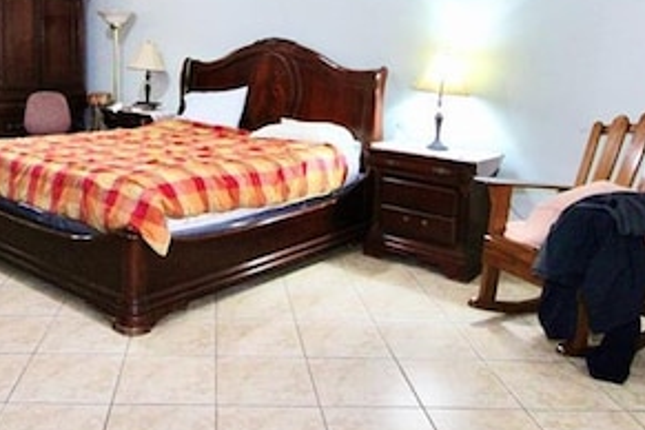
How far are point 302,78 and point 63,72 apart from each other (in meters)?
2.78

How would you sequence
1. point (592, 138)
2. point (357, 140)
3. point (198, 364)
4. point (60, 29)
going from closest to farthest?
point (198, 364)
point (592, 138)
point (357, 140)
point (60, 29)

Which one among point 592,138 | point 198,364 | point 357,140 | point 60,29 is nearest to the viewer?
point 198,364

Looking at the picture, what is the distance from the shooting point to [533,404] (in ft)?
9.60

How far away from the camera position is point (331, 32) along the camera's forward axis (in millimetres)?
4948

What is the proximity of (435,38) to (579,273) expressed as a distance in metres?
2.06

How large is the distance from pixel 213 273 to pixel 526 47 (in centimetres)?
230

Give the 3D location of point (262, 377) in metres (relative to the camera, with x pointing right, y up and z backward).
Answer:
(-0.27, -0.67, -2.95)

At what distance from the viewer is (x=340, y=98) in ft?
15.9

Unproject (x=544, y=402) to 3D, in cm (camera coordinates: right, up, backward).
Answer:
(86, -72, -295)

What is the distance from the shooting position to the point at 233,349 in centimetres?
319

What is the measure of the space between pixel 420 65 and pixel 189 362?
261 centimetres

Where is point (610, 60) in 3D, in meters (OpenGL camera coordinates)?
(1.58, 0.88, -3.90)

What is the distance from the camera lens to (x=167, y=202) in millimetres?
3263

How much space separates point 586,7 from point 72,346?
3279 mm

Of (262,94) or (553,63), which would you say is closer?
(553,63)

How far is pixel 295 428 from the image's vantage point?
2621 mm

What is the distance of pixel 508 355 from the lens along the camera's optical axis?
3.32 meters

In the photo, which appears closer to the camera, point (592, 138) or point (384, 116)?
point (592, 138)

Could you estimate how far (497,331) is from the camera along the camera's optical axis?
11.8 ft

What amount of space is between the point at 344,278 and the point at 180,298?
1107mm

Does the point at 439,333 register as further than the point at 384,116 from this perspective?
No

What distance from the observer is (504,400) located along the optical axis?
2.94 meters
